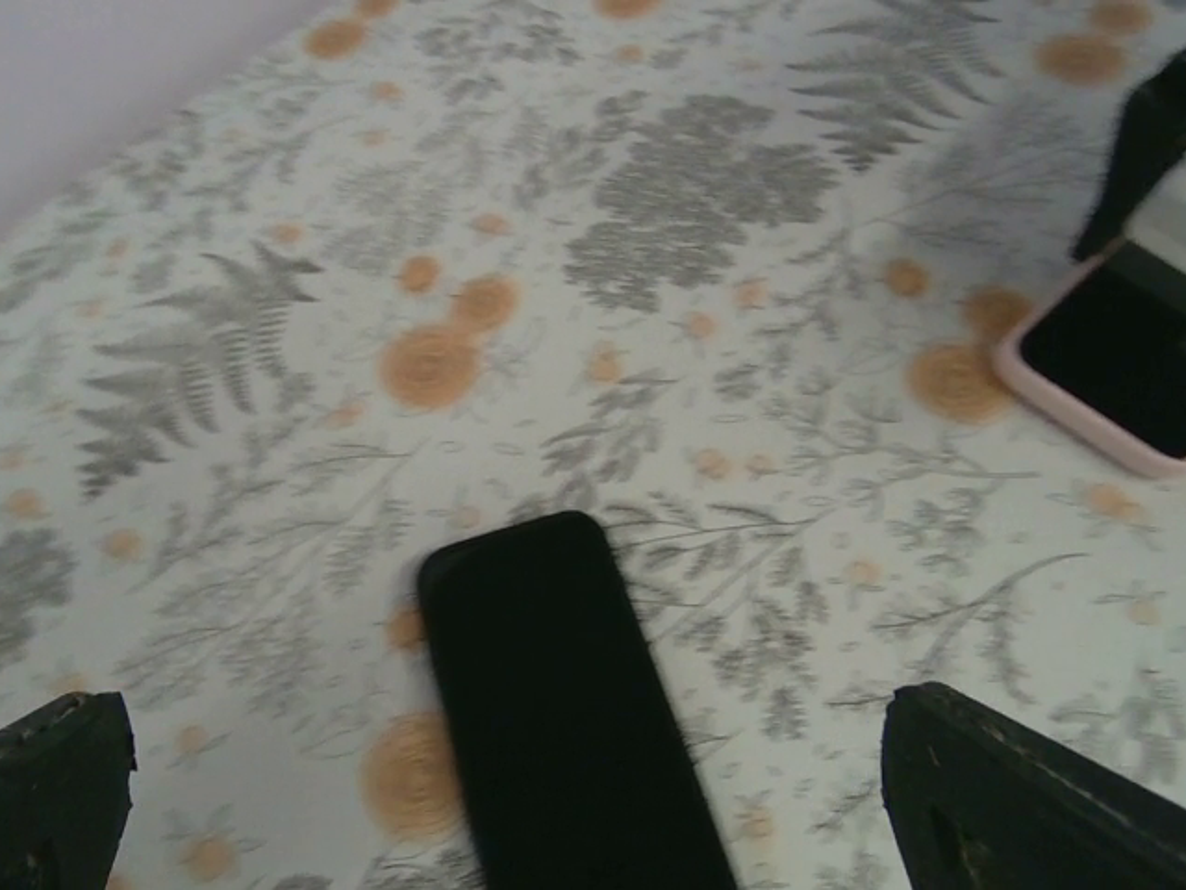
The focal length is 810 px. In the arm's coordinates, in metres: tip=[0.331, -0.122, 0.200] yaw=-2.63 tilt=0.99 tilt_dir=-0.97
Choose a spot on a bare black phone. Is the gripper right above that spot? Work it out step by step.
Bare black phone: at (569, 714)
Where the gripper would land: (585, 853)
Offset right in the picture ≈ -0.003 m
Offset up in the picture ≈ 0.042 m
Picture right, in the arm's axes = (cos(yaw), sin(yaw)) = (cos(-2.63), sin(-2.63)) = (-0.872, -0.490)
Picture up, in the arm's axes = (-sin(yaw), cos(yaw)) = (0.490, -0.872)
Move = offset right × picture right + offset up × picture up = -0.003 × (-0.872, -0.490) + 0.042 × (0.490, -0.872) = (0.023, -0.035) m
Goal = tip + move = (0.331, -0.122) + (0.023, -0.035) = (0.354, -0.157) m
Distance to move = √(0.023² + (-0.035)²) = 0.042 m
Lined up (within 0.02 m)? 0.042 ≥ 0.02, so no
